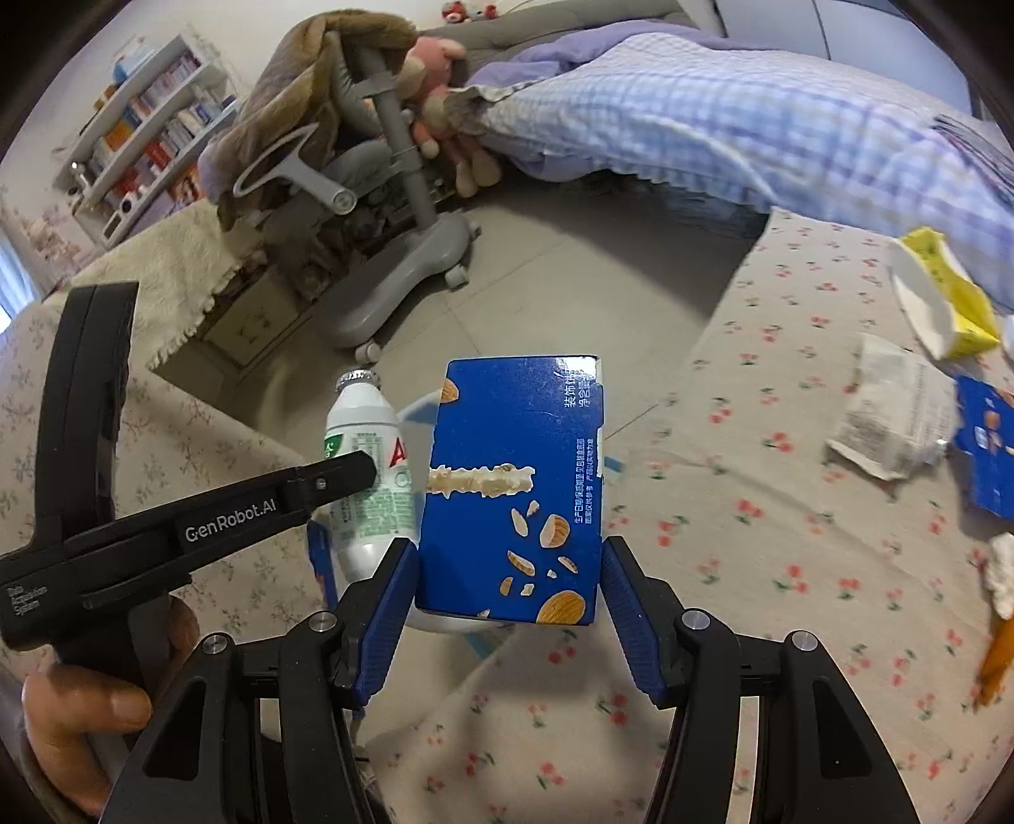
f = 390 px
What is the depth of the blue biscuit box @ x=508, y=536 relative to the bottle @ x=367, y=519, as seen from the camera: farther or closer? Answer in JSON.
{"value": "closer"}
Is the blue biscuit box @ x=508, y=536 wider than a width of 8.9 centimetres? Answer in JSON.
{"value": false}
